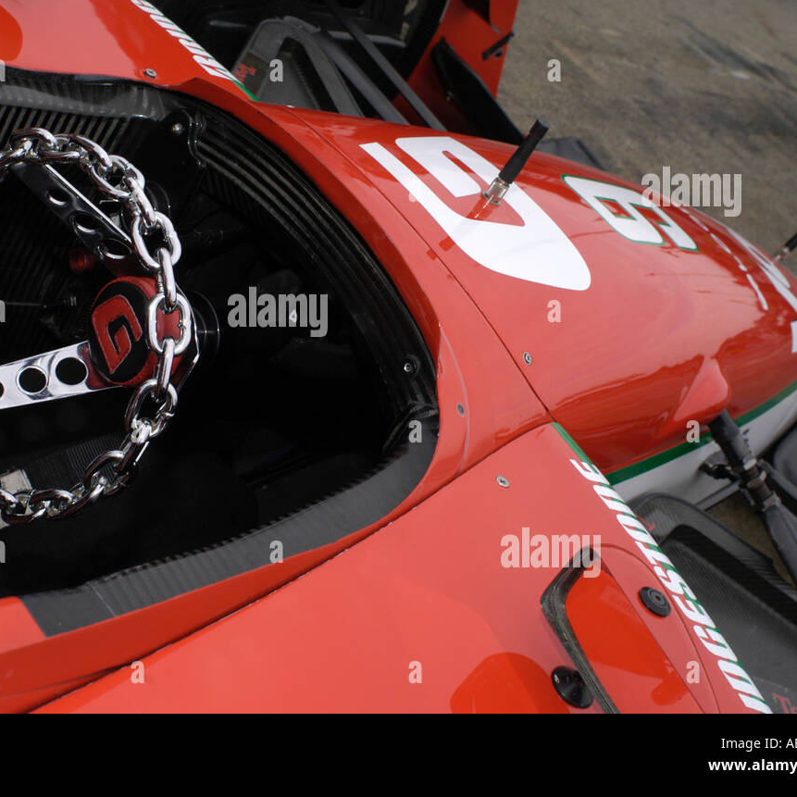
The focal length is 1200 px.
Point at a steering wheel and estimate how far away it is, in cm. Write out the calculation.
Location: (97, 363)
Edges: (25, 522), (93, 143)
Size in pixels = sqrt((93 - 25)**2 + (522 - 143)**2) = 385 px
Real size ~ 27.7 cm
Distance from the camera = focal length * real size / size in pixels = 1200 * 27.7 / 385 = 86.3 cm
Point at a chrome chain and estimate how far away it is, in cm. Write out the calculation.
Location: (161, 344)
Edges: (31, 518), (64, 135)
Size in pixels = sqrt((64 - 31)**2 + (518 - 135)**2) = 384 px
Real size ~ 26.3 cm
Distance from the camera = focal length * real size / size in pixels = 1200 * 26.3 / 384 = 82.2 cm
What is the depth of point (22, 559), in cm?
112.4
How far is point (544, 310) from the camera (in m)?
1.106
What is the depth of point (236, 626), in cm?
80.1
